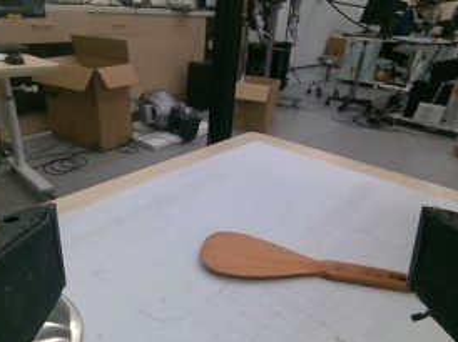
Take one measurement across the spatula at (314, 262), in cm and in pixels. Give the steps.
Actual span ≈ 21.2 cm
Edge pixels: (201, 250), (400, 272)
Span in pixels = √((400 − 201)² + (272 − 250)²) = 200 px
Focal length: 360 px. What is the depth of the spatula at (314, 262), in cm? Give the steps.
Distance from the camera = focal length × actual span ÷ span in pixels = 360 × 21.2 ÷ 200 = 38.2 cm
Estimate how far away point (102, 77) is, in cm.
203.6
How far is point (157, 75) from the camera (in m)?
3.19
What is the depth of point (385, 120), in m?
3.42
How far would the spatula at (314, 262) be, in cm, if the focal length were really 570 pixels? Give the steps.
Distance from the camera = focal length × actual span ÷ span in pixels = 570 × 21.2 ÷ 200 = 60.4 cm
